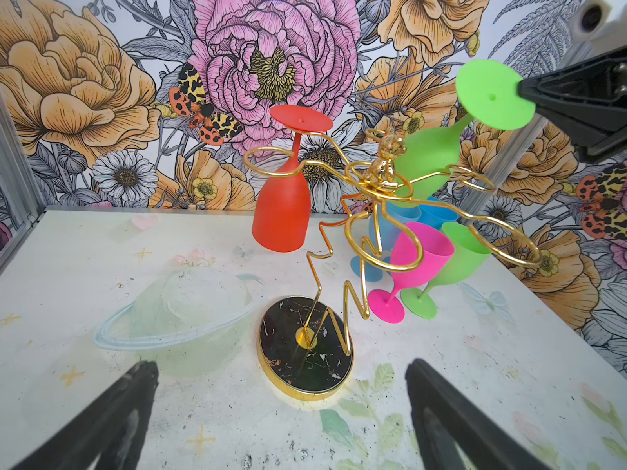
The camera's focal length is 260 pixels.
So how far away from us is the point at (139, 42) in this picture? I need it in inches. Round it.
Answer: 16 in
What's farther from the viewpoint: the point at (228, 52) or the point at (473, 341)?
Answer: The point at (473, 341)
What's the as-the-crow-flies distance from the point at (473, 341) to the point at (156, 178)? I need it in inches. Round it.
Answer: 29 in
